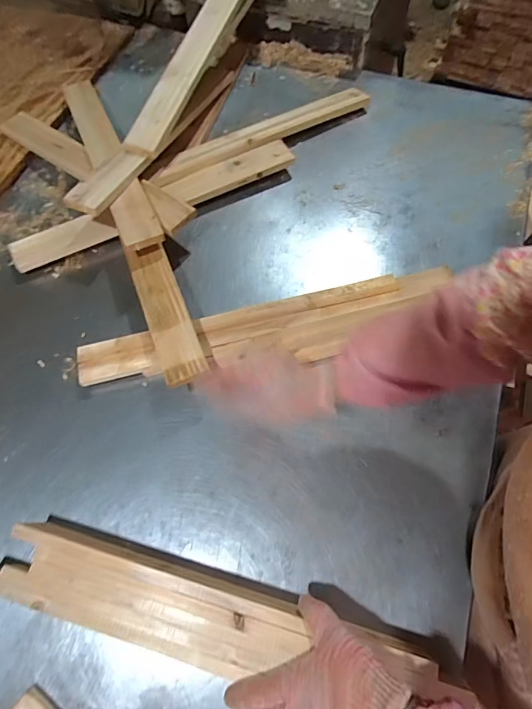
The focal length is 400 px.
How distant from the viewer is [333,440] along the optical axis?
0.564 metres

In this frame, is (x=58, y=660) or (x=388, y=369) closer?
(x=388, y=369)

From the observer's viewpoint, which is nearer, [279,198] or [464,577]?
[464,577]

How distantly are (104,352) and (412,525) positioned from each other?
49.3 cm

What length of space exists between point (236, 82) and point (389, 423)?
78.3cm

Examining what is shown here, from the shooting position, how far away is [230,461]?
0.555 metres

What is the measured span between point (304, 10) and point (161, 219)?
579 mm

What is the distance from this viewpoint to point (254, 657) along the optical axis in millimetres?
419

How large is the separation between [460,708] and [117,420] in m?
0.501

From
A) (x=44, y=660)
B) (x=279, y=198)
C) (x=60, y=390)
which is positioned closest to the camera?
(x=44, y=660)

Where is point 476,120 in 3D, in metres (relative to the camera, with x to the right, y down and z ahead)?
(0.405, -0.452, 0.769)

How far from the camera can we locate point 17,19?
951 millimetres

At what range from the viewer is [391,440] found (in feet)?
1.850

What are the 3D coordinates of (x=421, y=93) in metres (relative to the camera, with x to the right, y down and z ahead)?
(0.313, -0.526, 0.804)

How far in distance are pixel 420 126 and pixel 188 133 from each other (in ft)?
1.509

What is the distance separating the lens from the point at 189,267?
2.236ft

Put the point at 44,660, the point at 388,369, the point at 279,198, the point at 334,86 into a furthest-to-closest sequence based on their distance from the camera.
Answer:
1. the point at 334,86
2. the point at 279,198
3. the point at 44,660
4. the point at 388,369

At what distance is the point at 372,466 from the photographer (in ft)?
1.821

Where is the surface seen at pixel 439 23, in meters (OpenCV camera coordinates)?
(0.825, -1.579, 1.902)

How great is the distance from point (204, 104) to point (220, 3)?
167 mm

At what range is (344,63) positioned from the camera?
2.818 ft

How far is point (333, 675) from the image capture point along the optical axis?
380 mm
